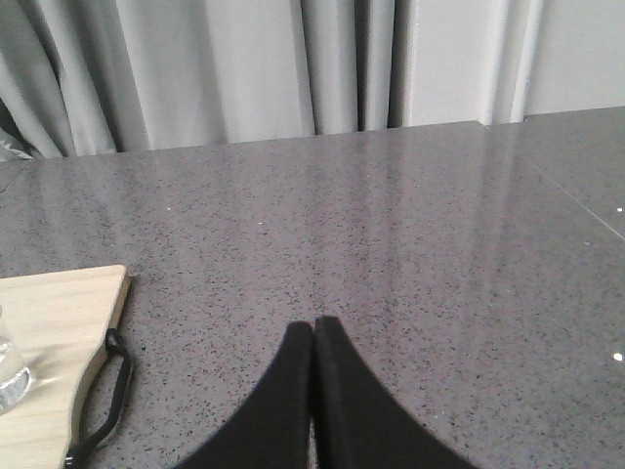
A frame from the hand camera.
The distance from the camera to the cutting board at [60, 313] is 38.4cm.
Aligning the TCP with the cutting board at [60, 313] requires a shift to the left.
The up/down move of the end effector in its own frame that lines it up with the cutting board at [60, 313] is 13.0cm down.
